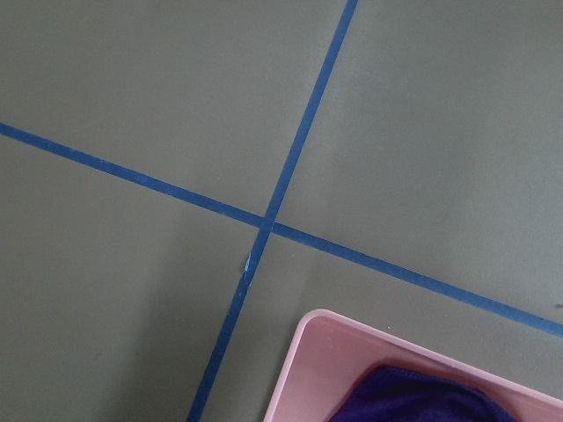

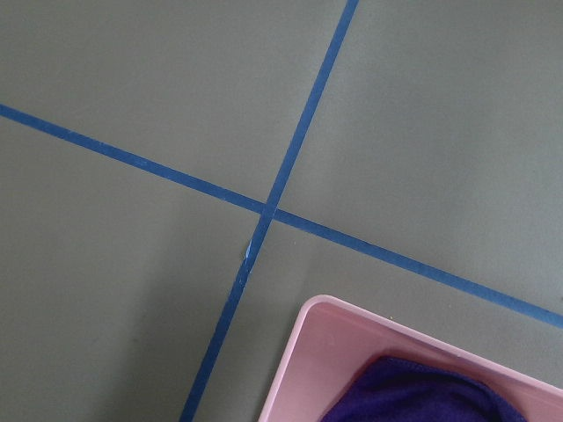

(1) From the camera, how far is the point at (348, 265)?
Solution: 34.2 cm
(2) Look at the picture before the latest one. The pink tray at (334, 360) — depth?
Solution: 33.3 cm
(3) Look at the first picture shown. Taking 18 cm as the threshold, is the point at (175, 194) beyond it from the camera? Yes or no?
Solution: yes
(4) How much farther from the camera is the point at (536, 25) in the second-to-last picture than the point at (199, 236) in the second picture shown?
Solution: 5.3 cm
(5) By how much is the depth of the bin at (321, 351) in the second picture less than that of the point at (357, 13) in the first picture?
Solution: 7.2 cm
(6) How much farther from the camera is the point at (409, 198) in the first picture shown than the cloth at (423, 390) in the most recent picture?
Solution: 5.4 cm
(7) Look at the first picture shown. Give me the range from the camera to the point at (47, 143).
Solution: 37.0 cm
